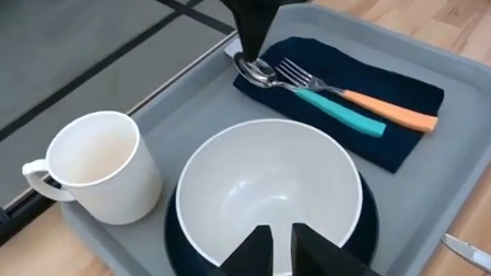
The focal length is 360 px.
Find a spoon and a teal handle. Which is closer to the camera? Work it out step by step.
Spoon: at (255, 70), depth ~ 46.0 cm
Teal handle: at (362, 124), depth ~ 40.1 cm
Compare the depths: 40.1 < 46.0
Closer: teal handle
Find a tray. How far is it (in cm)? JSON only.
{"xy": [420, 193], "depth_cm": 36.1}
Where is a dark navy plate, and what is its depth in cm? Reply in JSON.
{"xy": [191, 267], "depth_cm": 31.5}
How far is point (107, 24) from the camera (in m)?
2.136
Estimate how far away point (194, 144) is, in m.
0.425
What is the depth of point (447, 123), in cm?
40.7
